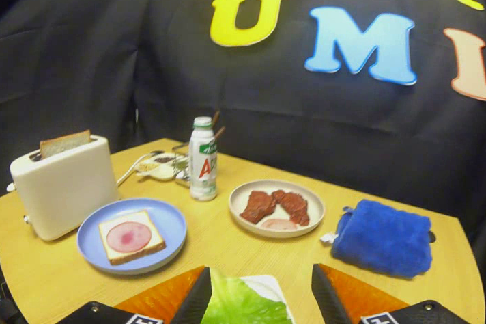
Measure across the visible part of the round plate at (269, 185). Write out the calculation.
Real size: about 20.8 cm
Opposite edges: (229, 208), (324, 208)
Apparent size = 324 - 229 = 95 px
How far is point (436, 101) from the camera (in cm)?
51.0
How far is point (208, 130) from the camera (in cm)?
45.2
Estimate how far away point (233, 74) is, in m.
0.719
